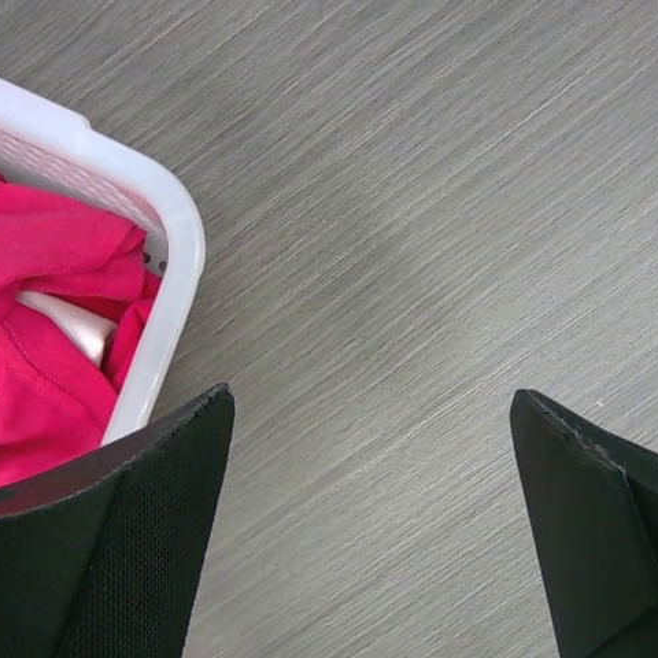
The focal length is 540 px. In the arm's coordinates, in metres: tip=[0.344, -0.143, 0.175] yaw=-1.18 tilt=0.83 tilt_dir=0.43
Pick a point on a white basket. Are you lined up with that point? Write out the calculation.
White basket: at (39, 143)
Where the gripper would land if lowered vertically: (393, 351)
Gap right in the image ≈ -0.132 m
Gap up in the image ≈ 0.088 m
Image right, in the arm's axes = (cos(yaw), sin(yaw)) = (cos(-1.18), sin(-1.18)) = (0.381, -0.925)
Image up, in the arm's axes = (-sin(yaw), cos(yaw)) = (0.925, 0.381)
Move = gap right × image right + gap up × image up = -0.132 × (0.381, -0.925) + 0.088 × (0.925, 0.381) = (0.031, 0.156) m
Goal = tip + move = (0.344, -0.143) + (0.031, 0.156) = (0.375, 0.013) m
Distance to move = √(0.031² + 0.156²) = 0.159 m
Lined up (within 0.02 m)? 0.159 ≥ 0.02, so no
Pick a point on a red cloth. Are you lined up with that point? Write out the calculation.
Red cloth: at (29, 400)
Where the gripper would land if lowered vertically: (393, 351)
Gap right in the image ≈ -0.165 m
Gap up in the image ≈ -0.017 m
Image right, in the arm's axes = (cos(yaw), sin(yaw)) = (cos(-1.18), sin(-1.18)) = (0.381, -0.925)
Image up, in the arm's axes = (-sin(yaw), cos(yaw)) = (0.925, 0.381)
Move = gap right × image right + gap up × image up = -0.165 × (0.381, -0.925) + (-0.017) × (0.925, 0.381) = (-0.079, 0.146) m
Goal = tip + move = (0.344, -0.143) + (-0.079, 0.146) = (0.265, 0.003) m
Distance to move = √((-0.079)² + 0.146²) = 0.166 m
Lined up (within 0.02 m)? 0.166 ≥ 0.02, so no
